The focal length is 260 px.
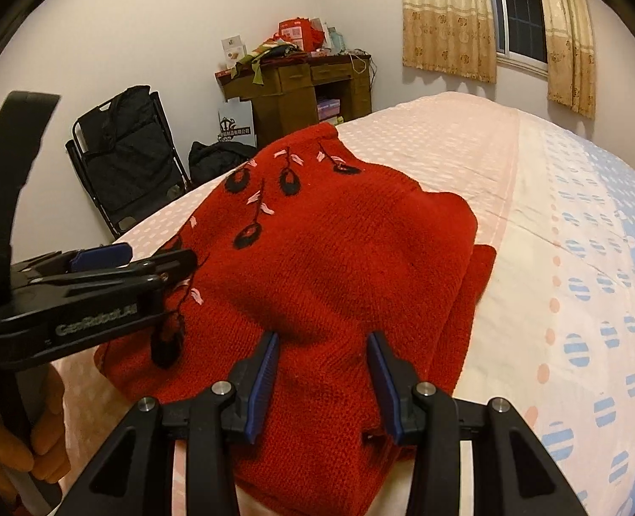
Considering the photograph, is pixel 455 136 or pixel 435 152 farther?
pixel 455 136

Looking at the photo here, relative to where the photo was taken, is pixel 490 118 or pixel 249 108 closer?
pixel 490 118

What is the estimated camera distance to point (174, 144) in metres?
1.447

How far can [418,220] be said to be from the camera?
145 mm

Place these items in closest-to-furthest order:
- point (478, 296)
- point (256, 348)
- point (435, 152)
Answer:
point (256, 348) < point (478, 296) < point (435, 152)

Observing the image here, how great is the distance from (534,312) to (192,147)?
1.883 meters

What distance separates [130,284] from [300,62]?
1.687m

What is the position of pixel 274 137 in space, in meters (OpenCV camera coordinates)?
(-0.276, -0.770, 1.536)

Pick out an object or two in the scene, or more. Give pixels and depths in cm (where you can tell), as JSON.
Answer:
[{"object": "sweater", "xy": [340, 251], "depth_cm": 12.7}, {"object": "blue-patterned sheet", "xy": [594, 276]}]

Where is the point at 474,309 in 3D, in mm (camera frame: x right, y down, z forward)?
(93, 30, 134)

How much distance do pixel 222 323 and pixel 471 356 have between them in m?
0.140

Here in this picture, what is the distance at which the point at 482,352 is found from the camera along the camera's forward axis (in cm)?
12.9

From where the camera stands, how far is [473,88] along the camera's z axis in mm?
1443

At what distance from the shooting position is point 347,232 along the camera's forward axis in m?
0.138

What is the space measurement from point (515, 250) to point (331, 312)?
0.189 meters

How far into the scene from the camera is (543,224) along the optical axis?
0.208 m

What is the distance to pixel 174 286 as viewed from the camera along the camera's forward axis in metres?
0.129

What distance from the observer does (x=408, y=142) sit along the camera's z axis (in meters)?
0.362
